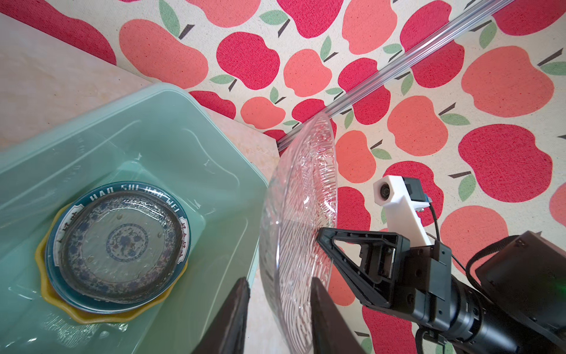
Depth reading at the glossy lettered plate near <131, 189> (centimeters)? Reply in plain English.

Around 33.6 cm.

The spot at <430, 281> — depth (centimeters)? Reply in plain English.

16.2 cm or so.

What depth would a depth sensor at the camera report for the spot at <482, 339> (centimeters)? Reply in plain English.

The depth is 17.1 cm.

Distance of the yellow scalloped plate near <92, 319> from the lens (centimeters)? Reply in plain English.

The camera is 25.5 cm from the yellow scalloped plate near <92, 319>.

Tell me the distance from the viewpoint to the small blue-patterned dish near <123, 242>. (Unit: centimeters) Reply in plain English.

The depth is 30.5 cm.

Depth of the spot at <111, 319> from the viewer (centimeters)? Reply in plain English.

26.9 cm, roughly.

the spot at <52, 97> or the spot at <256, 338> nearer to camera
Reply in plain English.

Pretty sure it's the spot at <52, 97>.

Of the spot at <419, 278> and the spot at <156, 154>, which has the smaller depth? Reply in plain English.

The spot at <419, 278>.

